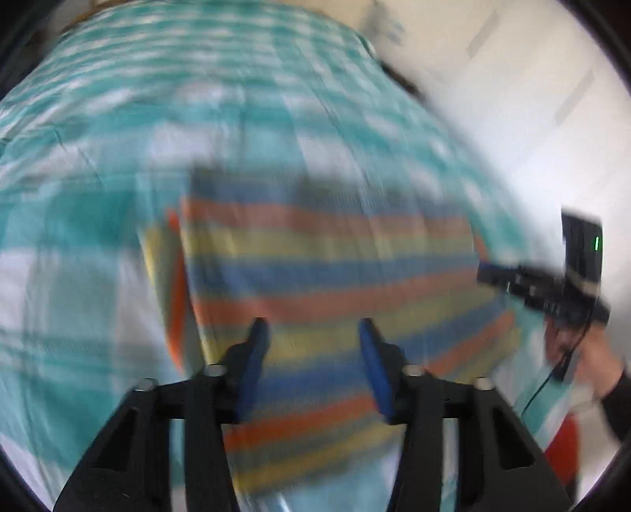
**Question:** Judging from the image, how far is the spot at (493, 336) from the spot at (198, 68)?
1) 43.6cm
2) 114.1cm
3) 184.6cm
4) 70.5cm
**Answer:** 4

**Question:** how much behind the spot at (291, 282) is the spot at (476, 145)
1) 90.5cm
2) 195.2cm
**Answer:** 1

**Question:** How far from the camera would you say the spot at (493, 336) is?
1) 15.2cm
2) 24.4cm
3) 62.6cm
4) 39.1cm
**Answer:** 2

**Question:** Find the depth of the spot at (198, 68).
1) 54.9cm
2) 35.2cm
3) 85.8cm
**Answer:** 2

**Question:** How far away from the viewer does the spot at (231, 98) sit?
1) 14.7cm
2) 30.0cm
**Answer:** 2

**Question:** Camera-to-spot at (461, 179) range?
1) 21.2cm
2) 43.9cm
3) 10.2cm
**Answer:** 2

**Question:** please estimate depth for the spot at (357, 445)
1) 3.1cm
2) 6.5cm
3) 28.0cm
4) 13.5cm
**Answer:** 4

**Question:** Any idea how far the spot at (291, 282) is from the spot at (461, 179)?
1) 47.0cm
2) 68.2cm
**Answer:** 1

